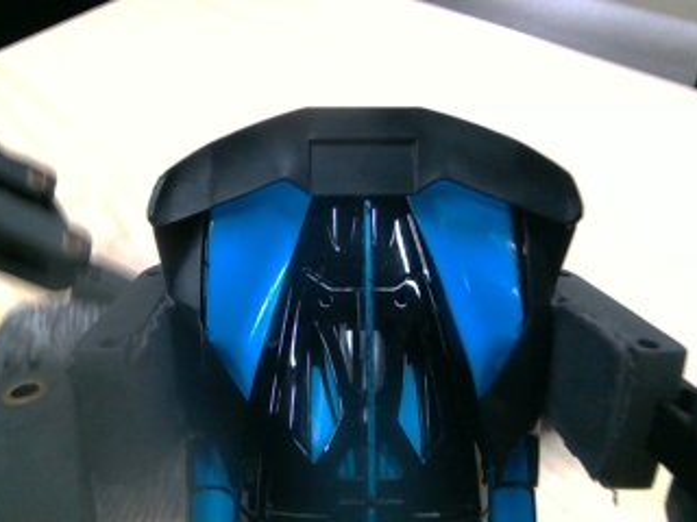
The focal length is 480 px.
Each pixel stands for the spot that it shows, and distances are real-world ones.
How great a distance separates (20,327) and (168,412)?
5.2 centimetres

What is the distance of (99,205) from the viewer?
0.282m

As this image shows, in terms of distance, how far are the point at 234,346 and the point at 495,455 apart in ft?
0.152

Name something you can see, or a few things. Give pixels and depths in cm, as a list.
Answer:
- blue-black toy car [364,316]: 7.9 cm

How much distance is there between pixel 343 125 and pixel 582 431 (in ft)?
0.201

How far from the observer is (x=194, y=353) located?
77 mm

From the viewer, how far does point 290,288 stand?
0.255 ft

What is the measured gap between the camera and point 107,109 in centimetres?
34.3

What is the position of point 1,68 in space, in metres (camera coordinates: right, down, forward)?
(-0.299, -0.166, 0.381)

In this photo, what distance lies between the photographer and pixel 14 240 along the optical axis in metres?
0.111

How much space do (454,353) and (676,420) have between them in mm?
30

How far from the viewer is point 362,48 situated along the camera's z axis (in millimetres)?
389

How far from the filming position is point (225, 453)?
77 mm

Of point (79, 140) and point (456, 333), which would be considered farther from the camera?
point (79, 140)

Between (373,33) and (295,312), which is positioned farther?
(373,33)

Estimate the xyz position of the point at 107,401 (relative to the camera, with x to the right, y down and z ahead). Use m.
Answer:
(-0.033, 0.019, 0.062)

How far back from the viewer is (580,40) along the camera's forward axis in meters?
1.560
